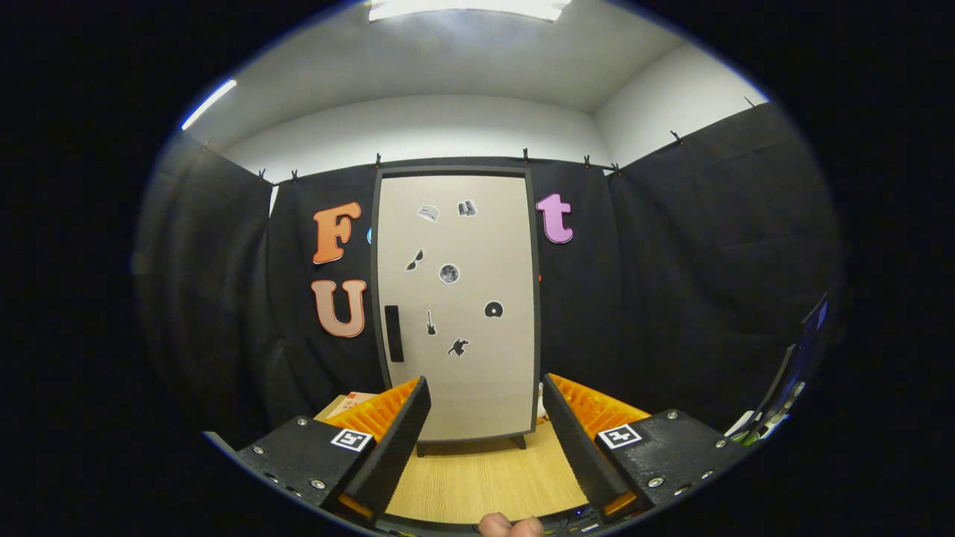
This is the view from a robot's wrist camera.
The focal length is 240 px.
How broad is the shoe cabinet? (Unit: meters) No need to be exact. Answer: 0.30 m.
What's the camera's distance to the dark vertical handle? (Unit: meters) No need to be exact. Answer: 0.42 m.
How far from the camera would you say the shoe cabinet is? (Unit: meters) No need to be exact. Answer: 0.43 m.
